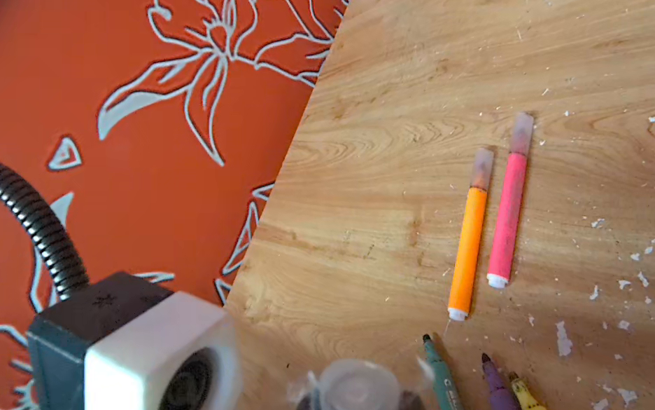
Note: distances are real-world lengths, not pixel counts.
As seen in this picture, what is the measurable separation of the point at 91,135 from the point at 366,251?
39.3 centimetres

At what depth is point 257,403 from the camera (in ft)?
1.735

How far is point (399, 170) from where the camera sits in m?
0.492

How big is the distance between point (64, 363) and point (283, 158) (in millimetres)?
662

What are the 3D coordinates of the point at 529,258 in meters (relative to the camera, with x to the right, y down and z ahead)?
(0.146, 0.035, 0.335)

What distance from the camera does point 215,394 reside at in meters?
0.134

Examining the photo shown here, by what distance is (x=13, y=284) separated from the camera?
1.941 ft

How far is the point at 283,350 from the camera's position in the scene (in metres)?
0.530

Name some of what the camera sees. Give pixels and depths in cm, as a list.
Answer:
- orange pen (467, 251): 36.8 cm
- pink-red pen (506, 216): 34.8 cm

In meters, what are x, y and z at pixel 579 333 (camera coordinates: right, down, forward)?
(0.156, 0.073, 0.289)

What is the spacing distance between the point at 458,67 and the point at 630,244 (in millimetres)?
261

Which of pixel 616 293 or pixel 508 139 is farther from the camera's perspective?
pixel 508 139

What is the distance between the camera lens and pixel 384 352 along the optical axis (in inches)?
16.22

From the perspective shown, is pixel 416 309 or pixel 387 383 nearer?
pixel 387 383

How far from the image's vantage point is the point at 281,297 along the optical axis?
57.3cm

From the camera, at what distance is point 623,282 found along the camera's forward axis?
0.278 metres

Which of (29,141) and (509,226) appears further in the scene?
(29,141)

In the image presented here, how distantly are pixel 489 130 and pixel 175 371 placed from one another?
35.7cm
